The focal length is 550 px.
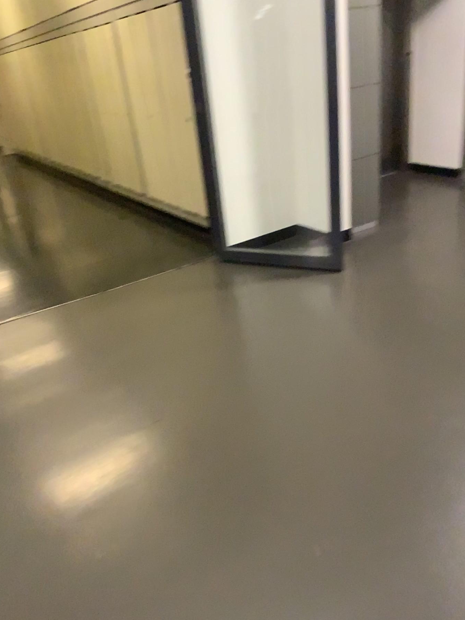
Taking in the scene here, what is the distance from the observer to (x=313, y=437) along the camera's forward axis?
7.22 feet

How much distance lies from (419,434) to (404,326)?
0.87 meters

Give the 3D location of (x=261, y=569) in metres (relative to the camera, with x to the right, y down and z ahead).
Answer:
(0.09, 0.79, 1.67)

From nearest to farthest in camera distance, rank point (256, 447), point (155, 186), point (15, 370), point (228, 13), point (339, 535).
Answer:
1. point (339, 535)
2. point (256, 447)
3. point (15, 370)
4. point (228, 13)
5. point (155, 186)

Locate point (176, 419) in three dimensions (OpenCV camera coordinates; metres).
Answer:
(-0.25, 0.48, 2.42)

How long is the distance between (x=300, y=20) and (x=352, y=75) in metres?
0.71

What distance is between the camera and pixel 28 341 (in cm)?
327

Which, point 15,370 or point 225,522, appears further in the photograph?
point 15,370

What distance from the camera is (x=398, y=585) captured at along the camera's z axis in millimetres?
1566

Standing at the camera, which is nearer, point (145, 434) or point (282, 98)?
point (145, 434)

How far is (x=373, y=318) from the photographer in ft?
9.90

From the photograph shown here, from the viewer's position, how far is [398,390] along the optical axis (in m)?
2.40

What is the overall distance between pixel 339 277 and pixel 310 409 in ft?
4.70

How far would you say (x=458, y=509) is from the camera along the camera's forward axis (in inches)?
70.0

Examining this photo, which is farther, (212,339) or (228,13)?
(228,13)

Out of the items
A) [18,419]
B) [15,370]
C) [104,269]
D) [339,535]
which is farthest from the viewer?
[104,269]

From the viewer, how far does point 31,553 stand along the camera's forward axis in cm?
183

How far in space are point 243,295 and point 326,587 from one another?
7.02 feet

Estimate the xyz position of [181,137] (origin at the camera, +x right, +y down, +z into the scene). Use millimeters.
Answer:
(-405, -1369, 4332)

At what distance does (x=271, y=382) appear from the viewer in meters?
2.59

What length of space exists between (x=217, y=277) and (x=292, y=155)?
43.3 inches

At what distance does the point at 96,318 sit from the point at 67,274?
36.5 inches

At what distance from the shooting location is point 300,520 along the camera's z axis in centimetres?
183
